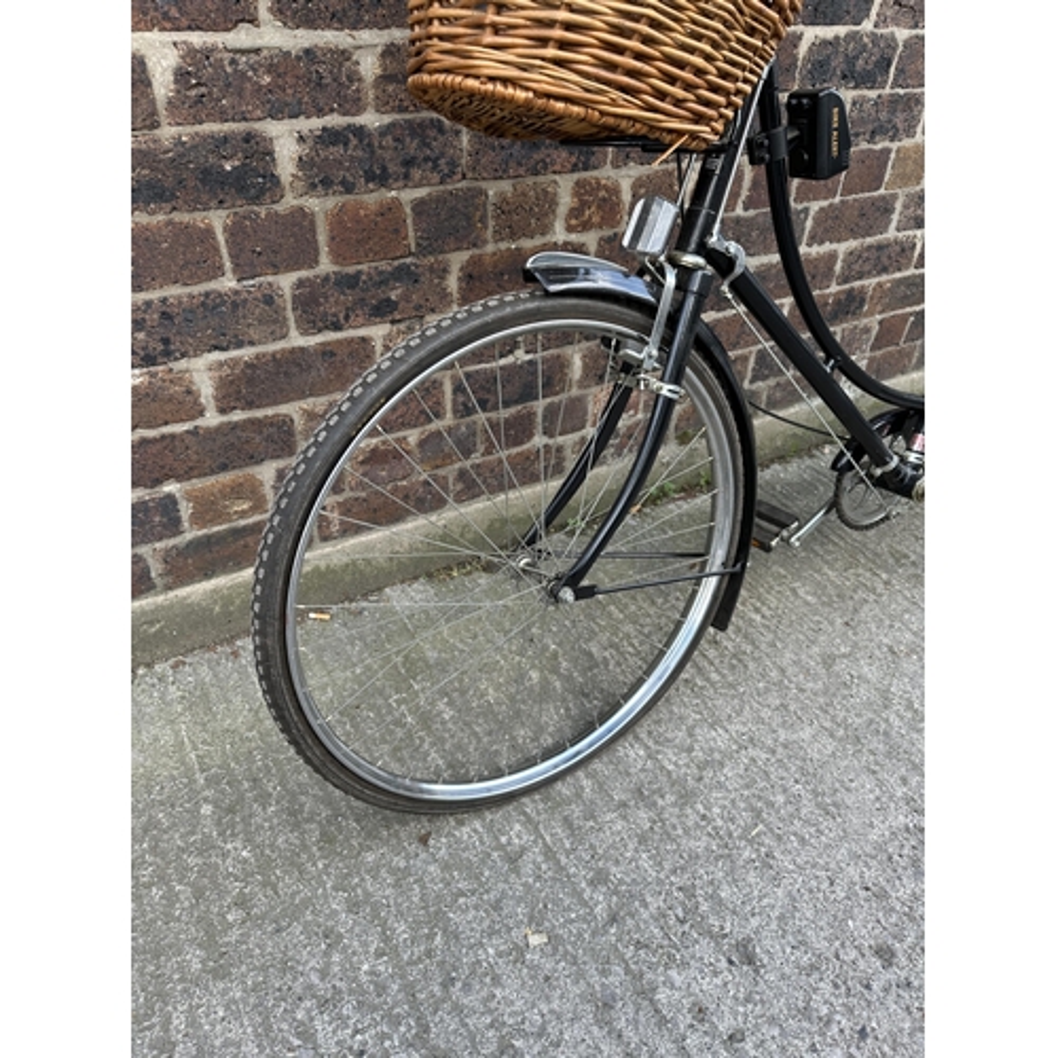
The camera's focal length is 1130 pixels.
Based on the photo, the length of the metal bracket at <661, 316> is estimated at 0.11 metres.
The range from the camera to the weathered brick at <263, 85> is 1.25 metres.
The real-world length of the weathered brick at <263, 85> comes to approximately 0.21 metres.
